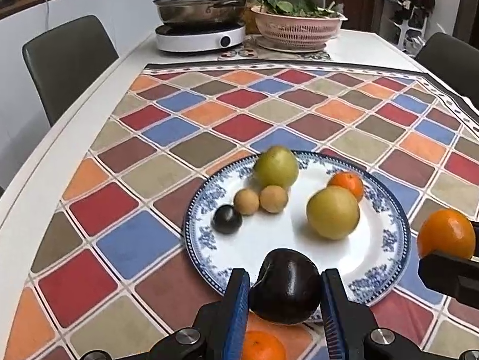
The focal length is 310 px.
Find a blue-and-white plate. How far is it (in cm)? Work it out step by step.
Pixel: (371, 257)
Edge pixels: (185, 217), (409, 232)
Size in the image = √((409 - 185)² + (232 - 217)²) = 225 px
Real size ≈ 22.2 cm
Distance = focal length · real size / size in the image = 310 · 22.2 / 225 = 30.6 cm
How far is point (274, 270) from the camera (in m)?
0.115
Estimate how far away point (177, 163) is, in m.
0.382
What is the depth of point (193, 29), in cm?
70.4
